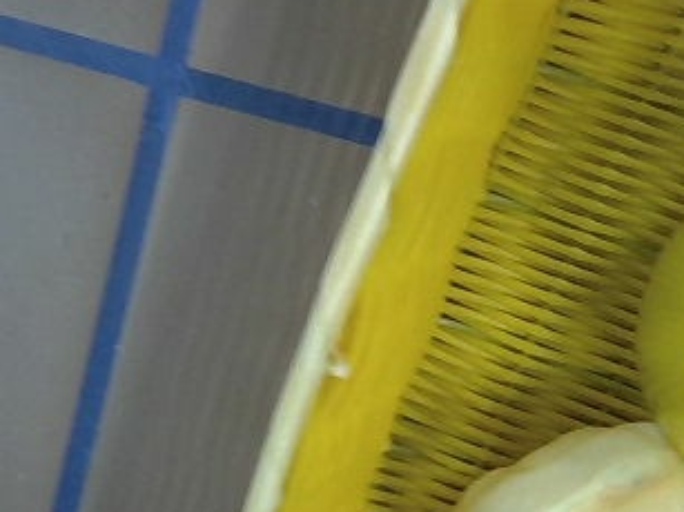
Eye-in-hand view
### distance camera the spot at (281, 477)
294 millimetres.

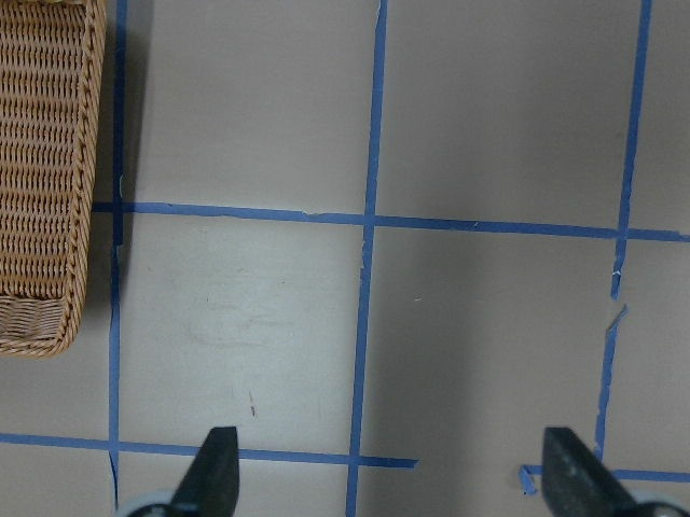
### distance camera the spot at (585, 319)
480 millimetres.

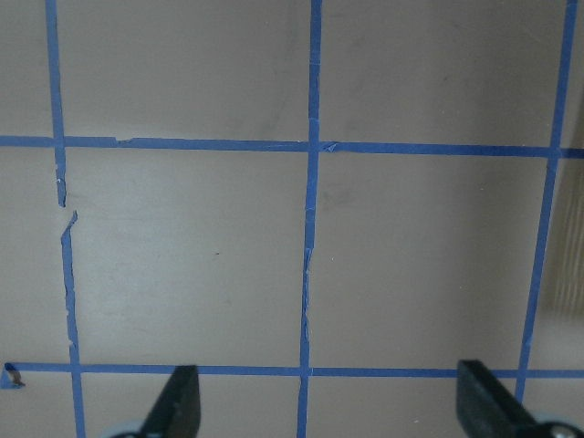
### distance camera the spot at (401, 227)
429 millimetres.

